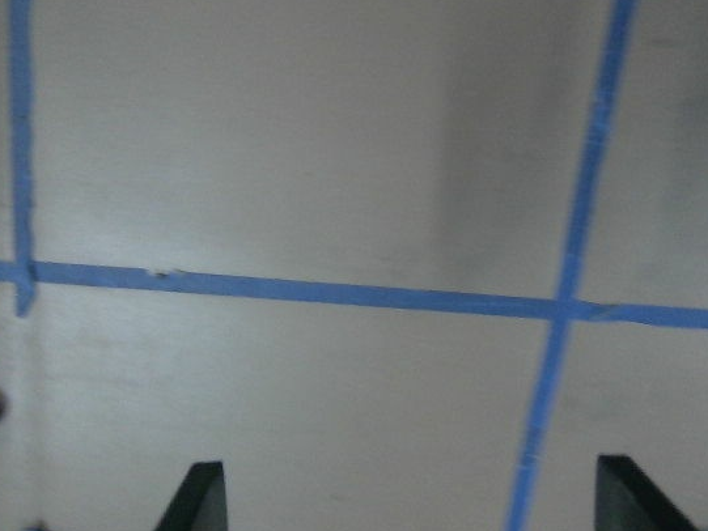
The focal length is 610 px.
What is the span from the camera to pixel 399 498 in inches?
12.31

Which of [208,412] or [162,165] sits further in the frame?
[208,412]

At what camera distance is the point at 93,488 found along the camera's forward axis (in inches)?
12.20

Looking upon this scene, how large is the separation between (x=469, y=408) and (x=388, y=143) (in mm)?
135

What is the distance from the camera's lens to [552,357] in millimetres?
291

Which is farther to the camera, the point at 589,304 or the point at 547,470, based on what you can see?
the point at 547,470

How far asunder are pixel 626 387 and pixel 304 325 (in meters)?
0.159

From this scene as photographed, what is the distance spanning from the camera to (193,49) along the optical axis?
25.1 centimetres

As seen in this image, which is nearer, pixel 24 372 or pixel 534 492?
pixel 24 372

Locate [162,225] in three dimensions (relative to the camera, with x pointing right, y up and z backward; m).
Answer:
(-0.085, 0.018, -0.272)

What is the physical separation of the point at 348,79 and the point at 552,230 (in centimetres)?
11.3

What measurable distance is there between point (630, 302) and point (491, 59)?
0.130 metres

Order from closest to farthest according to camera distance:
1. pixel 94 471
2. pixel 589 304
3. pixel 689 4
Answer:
pixel 689 4
pixel 589 304
pixel 94 471

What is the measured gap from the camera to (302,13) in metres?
0.247

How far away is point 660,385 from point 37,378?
11.81 inches

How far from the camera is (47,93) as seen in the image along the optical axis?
0.256 meters

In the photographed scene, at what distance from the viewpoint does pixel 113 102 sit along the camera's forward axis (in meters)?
0.257

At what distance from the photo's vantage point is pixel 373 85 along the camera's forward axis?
0.256 metres

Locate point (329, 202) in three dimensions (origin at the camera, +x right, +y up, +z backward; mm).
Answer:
(-11, 28, -269)

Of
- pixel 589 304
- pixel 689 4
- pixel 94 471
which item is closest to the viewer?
pixel 689 4

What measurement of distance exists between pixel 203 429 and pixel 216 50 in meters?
0.178

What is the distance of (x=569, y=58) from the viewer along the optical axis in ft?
0.829

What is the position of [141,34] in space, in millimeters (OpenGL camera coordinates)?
(-87, 95, -250)
